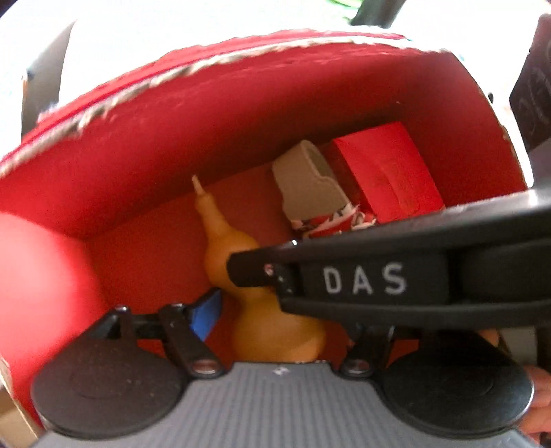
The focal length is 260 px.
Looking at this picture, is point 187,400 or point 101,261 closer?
point 187,400

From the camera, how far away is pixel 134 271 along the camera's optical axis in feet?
0.552

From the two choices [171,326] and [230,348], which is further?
[230,348]

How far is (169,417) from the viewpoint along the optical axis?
0.040m

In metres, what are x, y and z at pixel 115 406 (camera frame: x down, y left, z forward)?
(0.039, 0.038, 0.037)

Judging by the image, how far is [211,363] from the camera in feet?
0.206

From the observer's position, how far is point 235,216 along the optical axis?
0.188 m

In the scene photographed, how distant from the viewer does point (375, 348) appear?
7.0 centimetres

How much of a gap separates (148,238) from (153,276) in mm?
29

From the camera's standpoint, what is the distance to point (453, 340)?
0.065m

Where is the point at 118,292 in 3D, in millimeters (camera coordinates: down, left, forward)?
(49, 127, 162)

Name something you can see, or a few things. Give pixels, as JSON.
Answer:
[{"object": "yellow gourd", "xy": [266, 309]}, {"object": "red container", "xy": [206, 138]}]

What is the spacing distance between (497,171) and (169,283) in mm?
256

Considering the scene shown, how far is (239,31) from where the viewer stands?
0.244m

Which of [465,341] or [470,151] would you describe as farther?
[470,151]

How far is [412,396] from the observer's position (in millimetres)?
46

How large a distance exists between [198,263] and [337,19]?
1.300 feet

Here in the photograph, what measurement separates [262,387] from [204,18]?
37.5 centimetres
